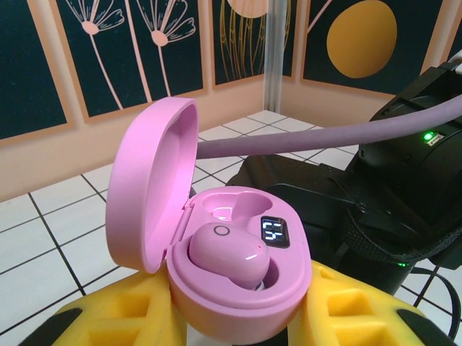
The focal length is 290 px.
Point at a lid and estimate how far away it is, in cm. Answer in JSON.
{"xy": [148, 187], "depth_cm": 5.4}
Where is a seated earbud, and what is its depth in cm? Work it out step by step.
Position in the image: (227, 254)
Endpoints: (193, 235), (267, 269)
Size in pixels = sqrt((267 - 193)**2 + (269 - 235)**2) = 81 px
Actual size ~ 2.1 cm
Distance from the camera = focal length * actual size / size in pixels = 290 * 2.1 / 81 = 7.5 cm
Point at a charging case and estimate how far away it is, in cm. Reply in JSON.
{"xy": [242, 306], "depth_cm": 6.2}
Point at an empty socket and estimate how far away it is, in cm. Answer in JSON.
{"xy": [231, 205], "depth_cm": 10.8}
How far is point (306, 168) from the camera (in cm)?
16.0
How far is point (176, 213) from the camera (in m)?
0.10
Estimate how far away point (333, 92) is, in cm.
81.2
